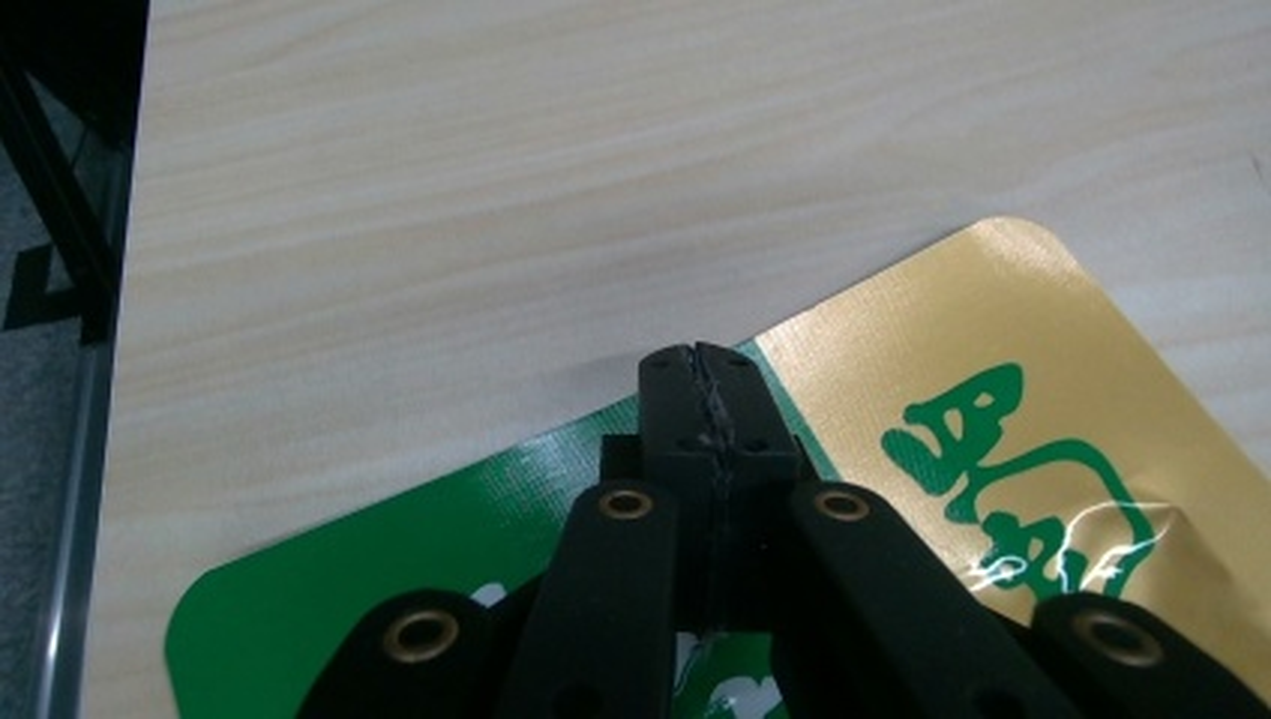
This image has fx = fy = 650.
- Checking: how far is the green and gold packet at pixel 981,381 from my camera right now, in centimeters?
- 12 centimetres
